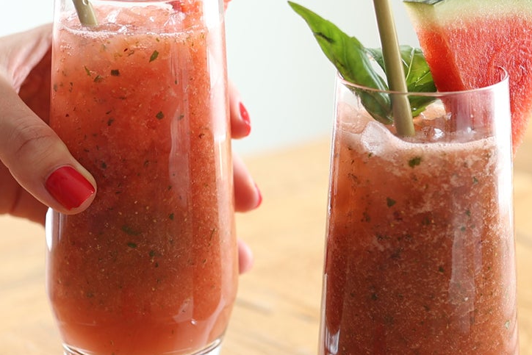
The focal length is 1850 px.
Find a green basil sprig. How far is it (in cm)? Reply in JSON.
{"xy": [368, 66], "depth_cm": 58.0}
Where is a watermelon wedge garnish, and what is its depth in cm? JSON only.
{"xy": [489, 41], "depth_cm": 57.7}
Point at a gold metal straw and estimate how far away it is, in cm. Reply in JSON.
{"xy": [385, 14], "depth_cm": 56.0}
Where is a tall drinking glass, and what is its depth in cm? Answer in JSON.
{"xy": [145, 185], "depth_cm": 64.9}
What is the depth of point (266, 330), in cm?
76.3
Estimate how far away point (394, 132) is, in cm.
57.3
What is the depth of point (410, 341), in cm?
58.1
